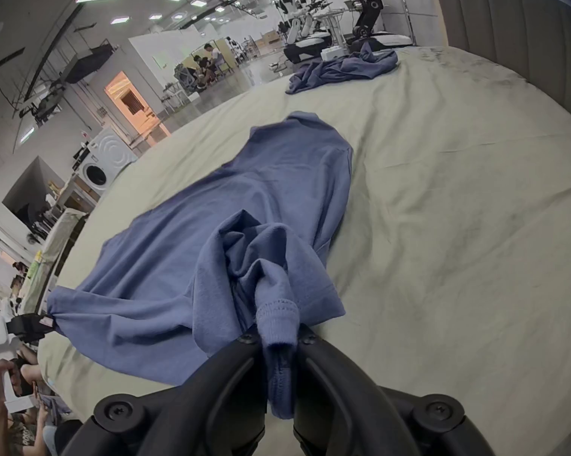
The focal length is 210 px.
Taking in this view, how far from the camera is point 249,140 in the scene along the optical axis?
0.37 meters

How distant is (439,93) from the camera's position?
1.046ft

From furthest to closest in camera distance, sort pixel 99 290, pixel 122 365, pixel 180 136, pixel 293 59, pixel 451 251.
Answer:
pixel 293 59, pixel 180 136, pixel 99 290, pixel 122 365, pixel 451 251

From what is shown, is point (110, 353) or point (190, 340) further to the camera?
point (110, 353)

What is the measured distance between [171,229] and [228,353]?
0.31 metres

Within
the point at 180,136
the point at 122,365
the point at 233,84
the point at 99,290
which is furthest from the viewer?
the point at 233,84

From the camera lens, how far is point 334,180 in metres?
0.25

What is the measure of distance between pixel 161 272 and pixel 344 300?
0.844 ft

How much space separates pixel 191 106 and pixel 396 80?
17.982ft

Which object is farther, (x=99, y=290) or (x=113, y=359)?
(x=99, y=290)

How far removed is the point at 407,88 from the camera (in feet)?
1.19

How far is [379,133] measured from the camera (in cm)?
29.5

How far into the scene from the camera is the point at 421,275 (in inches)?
6.31

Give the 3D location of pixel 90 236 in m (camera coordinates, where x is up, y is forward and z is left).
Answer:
(-0.023, 0.613, 0.768)

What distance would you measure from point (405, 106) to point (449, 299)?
1.143 ft

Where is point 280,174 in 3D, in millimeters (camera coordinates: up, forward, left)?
(77, 304, 7)

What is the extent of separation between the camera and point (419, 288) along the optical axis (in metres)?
0.15

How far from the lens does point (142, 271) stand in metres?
0.29

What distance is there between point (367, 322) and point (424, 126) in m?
0.30

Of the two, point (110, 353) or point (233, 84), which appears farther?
point (233, 84)

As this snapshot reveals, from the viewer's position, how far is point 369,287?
0.568ft

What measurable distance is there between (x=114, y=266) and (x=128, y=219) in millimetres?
200

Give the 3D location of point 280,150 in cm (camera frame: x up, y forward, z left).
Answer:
(12.8, 33.9, 0.8)
